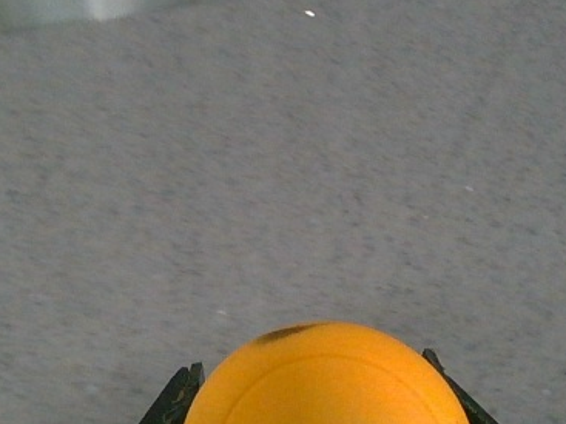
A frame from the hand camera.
If I'm looking through this camera, how far away is the spot at column 94, row 245? Say it as you would aloud.
=> Three hundred sixteen millimetres
Looking at this photo, what's the depth of the spot at column 187, row 25? Say it as you would aloud.
=> Four hundred thirty-four millimetres
How much distance lies between the spot at column 187, row 25 and the spot at column 543, row 261, point to point? Say it as you would aloud.
=> Two hundred seventy-seven millimetres
Find the real distance, not the image one, between the spot at column 97, row 321 and the spot at column 239, row 219. Say it as you would aloud.
=> Ninety-three millimetres
Is the spot at column 239, row 219 at less than 600 millimetres from the camera? Reply YES or NO.
=> YES
